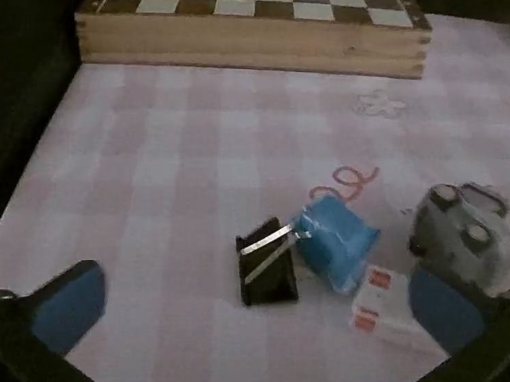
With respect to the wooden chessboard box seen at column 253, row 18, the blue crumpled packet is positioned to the right in the frame.
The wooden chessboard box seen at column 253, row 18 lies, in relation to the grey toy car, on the left side of it in the image.
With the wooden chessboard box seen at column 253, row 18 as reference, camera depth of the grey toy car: closer.
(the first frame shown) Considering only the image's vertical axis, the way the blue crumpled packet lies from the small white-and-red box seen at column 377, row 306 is up.
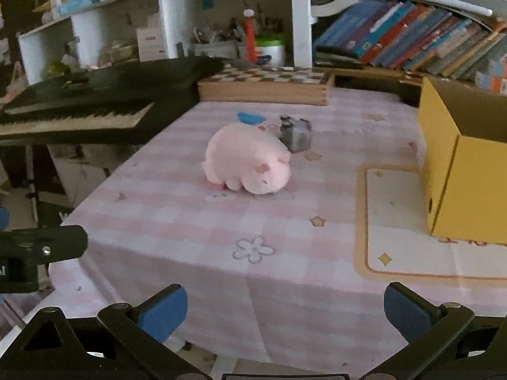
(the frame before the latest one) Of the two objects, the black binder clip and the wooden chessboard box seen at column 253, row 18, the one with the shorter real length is the black binder clip.
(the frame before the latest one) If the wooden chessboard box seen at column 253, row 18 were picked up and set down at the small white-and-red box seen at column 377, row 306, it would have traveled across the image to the right.
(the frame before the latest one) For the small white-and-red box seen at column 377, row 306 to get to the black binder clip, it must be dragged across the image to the left.
